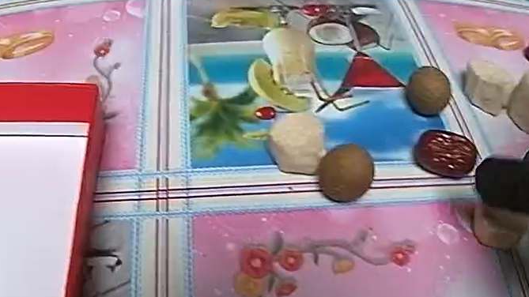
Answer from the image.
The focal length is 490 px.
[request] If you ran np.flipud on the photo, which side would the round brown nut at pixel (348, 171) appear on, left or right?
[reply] right
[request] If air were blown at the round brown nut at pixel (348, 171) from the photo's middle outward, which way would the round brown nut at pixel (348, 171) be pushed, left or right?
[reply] right
